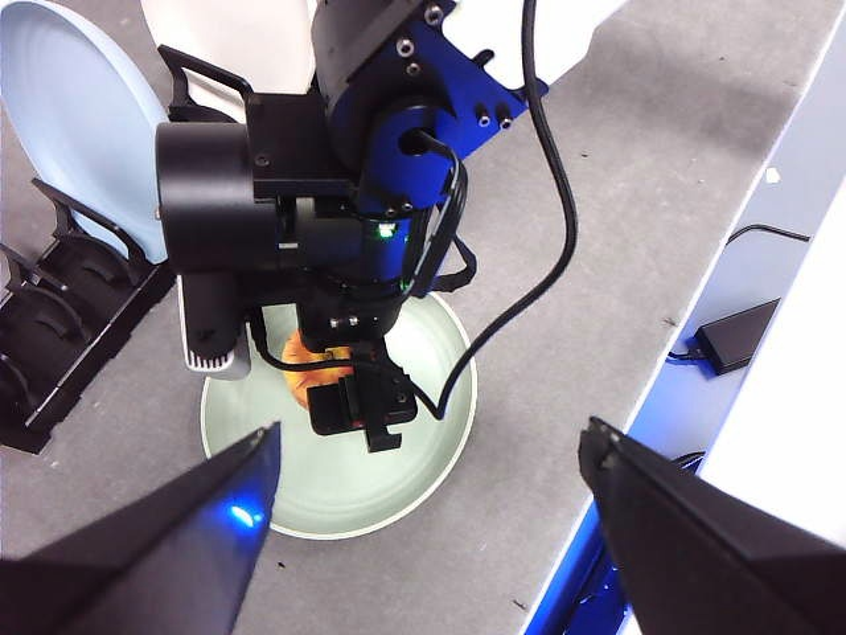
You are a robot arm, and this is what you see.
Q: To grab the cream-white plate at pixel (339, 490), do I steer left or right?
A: left
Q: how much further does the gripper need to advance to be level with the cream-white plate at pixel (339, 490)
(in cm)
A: around 23.3 cm
